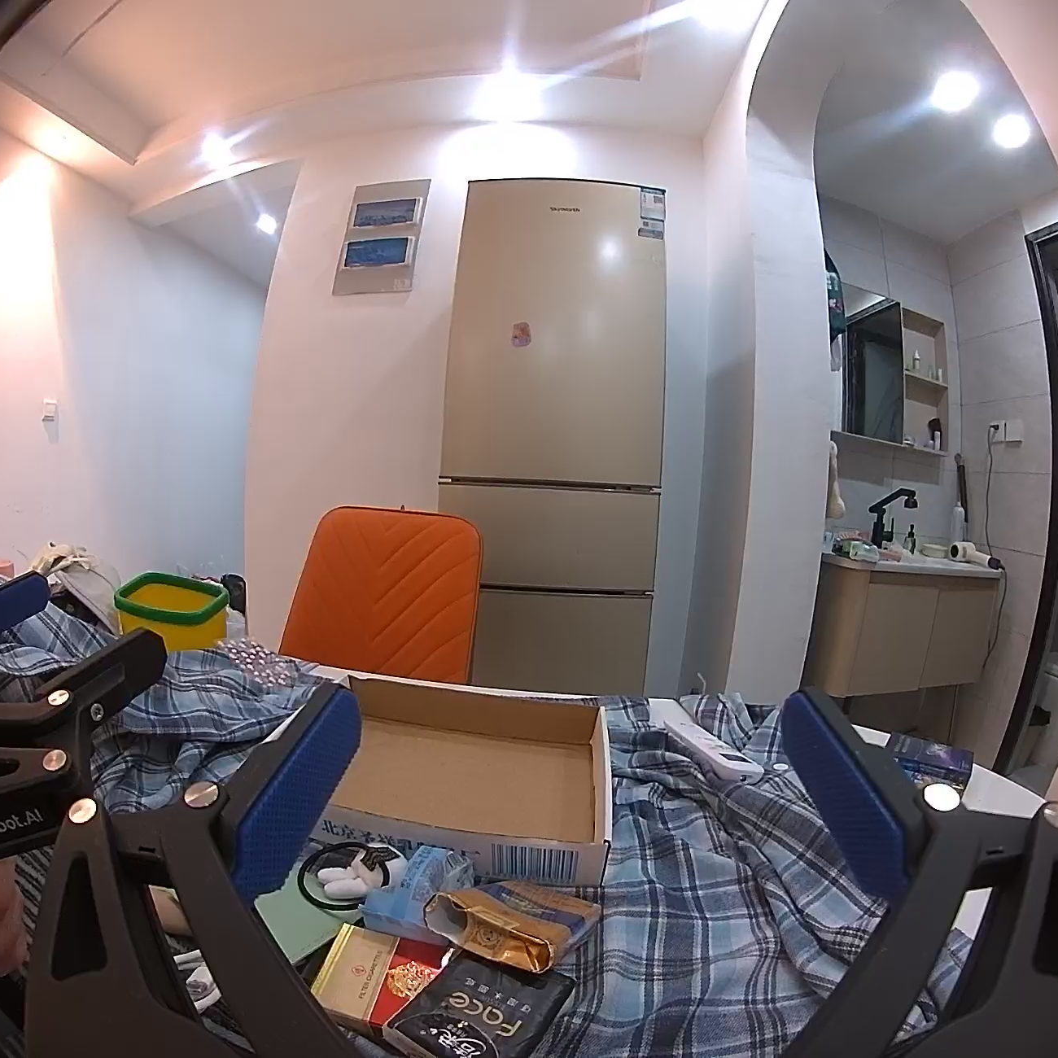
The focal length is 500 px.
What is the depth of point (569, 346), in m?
1.118
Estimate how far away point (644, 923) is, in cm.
21.0
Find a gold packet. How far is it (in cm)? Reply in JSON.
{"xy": [517, 924], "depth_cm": 16.0}
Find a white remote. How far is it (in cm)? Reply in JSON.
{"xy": [715, 754], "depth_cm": 35.6}
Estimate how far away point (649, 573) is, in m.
1.186
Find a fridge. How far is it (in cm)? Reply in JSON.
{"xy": [553, 413], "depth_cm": 113.5}
